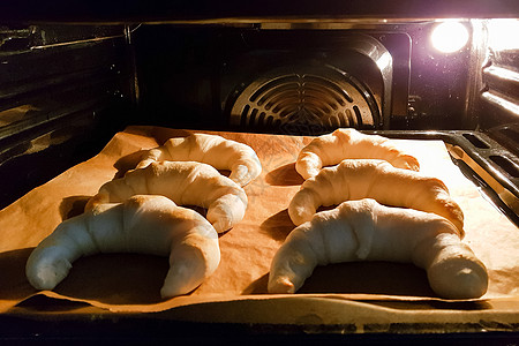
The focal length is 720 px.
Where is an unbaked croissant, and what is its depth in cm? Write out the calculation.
Location: (381, 243)
Edge pixels: (284, 243), (484, 266)
Size in pixels = sqrt((484 - 284)^2 + (266 - 243)^2) = 201 px
Physical size: about 16.6 cm
Distance = focal length * physical size / size in pixels = 720 * 16.6 / 201 = 59.5 cm
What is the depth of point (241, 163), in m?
0.74
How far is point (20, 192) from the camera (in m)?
0.69
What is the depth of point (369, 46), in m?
0.79
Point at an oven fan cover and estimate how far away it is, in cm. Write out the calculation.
Location: (305, 103)
Edge pixels: (233, 103), (376, 102)
Size in pixels = sqrt((376 - 233)^2 + (103 - 102)^2) = 143 px
Physical size: about 16.3 cm
Distance = focal length * physical size / size in pixels = 720 * 16.3 / 143 = 82.1 cm
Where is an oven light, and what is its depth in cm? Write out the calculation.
Location: (449, 36)
Edge pixels: (430, 39), (467, 32)
Size in pixels = sqrt((467 - 430)^2 + (39 - 32)^2) = 38 px
Physical size: about 4.1 cm
Distance = focal length * physical size / size in pixels = 720 * 4.1 / 38 = 77.7 cm
